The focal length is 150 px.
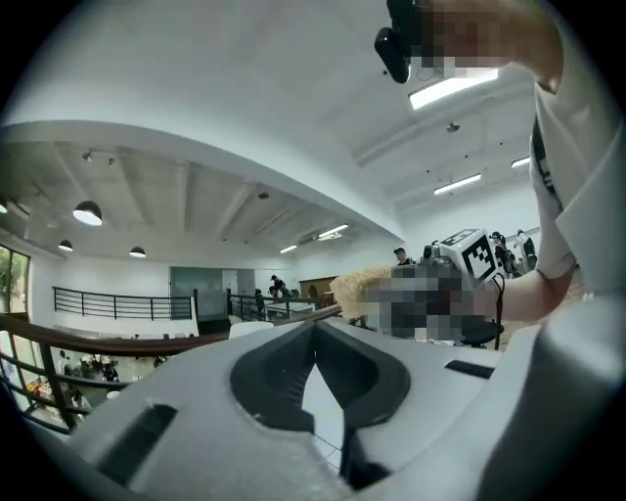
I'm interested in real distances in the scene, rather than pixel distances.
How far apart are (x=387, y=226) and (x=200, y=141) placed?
3418 millimetres

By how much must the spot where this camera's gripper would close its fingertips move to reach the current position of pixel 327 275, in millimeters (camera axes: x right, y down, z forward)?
(544, 1017, 5848)

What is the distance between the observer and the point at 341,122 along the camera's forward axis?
2028 millimetres

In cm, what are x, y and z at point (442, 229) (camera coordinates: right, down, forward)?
(394.6, -60.7, 367.8)

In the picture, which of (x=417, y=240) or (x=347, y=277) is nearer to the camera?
(x=347, y=277)

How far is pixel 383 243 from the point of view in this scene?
486.8 cm

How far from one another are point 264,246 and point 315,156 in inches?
205.63

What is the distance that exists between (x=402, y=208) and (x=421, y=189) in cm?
117.0

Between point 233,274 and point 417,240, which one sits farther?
point 233,274

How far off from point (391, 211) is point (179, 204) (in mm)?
5950

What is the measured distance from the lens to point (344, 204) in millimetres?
1876

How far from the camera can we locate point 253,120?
1.08 m

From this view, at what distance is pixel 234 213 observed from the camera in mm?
4016

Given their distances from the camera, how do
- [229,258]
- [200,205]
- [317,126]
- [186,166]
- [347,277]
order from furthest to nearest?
[229,258], [200,205], [186,166], [317,126], [347,277]

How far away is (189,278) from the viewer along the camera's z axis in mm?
4635

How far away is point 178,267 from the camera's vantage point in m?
4.39

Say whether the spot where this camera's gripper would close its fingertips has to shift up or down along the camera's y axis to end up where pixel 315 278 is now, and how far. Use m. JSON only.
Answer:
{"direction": "down", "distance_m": 1.191}

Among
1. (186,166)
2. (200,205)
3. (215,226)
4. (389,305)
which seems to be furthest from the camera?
(215,226)

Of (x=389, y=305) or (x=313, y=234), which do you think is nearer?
(x=389, y=305)

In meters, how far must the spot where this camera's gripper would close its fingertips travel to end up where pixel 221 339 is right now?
0.85

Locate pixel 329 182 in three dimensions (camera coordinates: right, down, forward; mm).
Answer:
(191, -826, 1732)

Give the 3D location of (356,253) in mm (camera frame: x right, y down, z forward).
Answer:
(1611, 176, 5438)

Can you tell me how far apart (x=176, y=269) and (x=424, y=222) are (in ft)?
28.84

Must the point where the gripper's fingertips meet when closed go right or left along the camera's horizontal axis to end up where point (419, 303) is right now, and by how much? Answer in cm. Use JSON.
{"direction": "right", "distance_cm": 13.2}

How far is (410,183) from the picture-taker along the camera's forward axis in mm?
3489

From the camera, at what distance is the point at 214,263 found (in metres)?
5.28

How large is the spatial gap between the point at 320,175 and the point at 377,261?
416.0 centimetres
